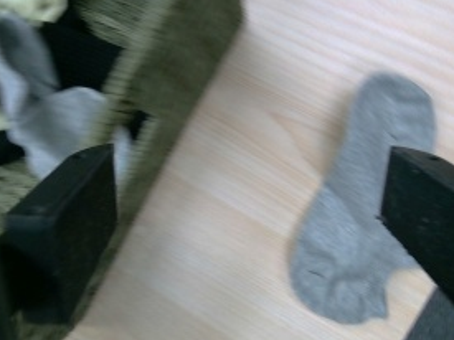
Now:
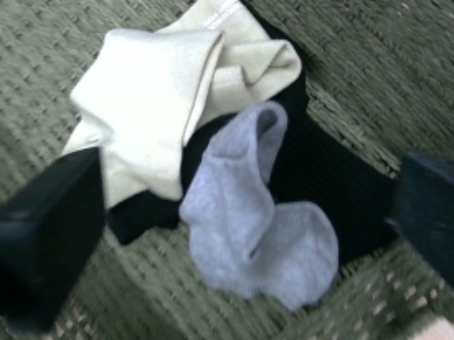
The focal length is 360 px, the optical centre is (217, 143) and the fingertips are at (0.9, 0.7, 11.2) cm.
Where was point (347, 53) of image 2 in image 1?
out of view
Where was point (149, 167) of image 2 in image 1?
out of view
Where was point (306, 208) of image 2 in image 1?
[80, 92]
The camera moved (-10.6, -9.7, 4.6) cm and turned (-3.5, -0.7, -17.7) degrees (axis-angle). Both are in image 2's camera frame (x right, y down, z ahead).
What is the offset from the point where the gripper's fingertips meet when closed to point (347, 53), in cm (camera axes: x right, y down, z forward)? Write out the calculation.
Match in image 1: out of view, so can't triangulate
Estimated depth ≈ 20.7 cm
Right of the camera = (x - centre x) * depth / focal length = (347 - 217) * 20.7 / 360 = 7.5 cm
Down from the camera = (y - centre y) * depth / focal length = (53 - 143) * 20.7 / 360 = -5.2 cm
From the fingertips = (right, down, depth) - fingertips = (7.5, -5.2, 20.7) - (0.9, 0.7, 11.2) = (6.6, -5.9, 9.5) cm
If I closed now, would that point be between the fingertips? no
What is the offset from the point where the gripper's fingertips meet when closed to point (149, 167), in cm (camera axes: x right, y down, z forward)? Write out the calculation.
Match in image 1: out of view, so can't triangulate
Estimated depth ≈ 18.8 cm
Right of the camera = (x - centre x) * depth / focal length = (149 - 217) * 18.8 / 360 = -3.6 cm
Down from the camera = (y - centre y) * depth / focal length = (167 - 143) * 18.8 / 360 = 1.3 cm
From the fingertips = (right, down, depth) - fingertips = (-3.6, 1.3, 18.8) - (0.9, 0.7, 11.2) = (-4.5, 0.6, 7.6) cm
If I closed now, would that point be between the fingertips? no
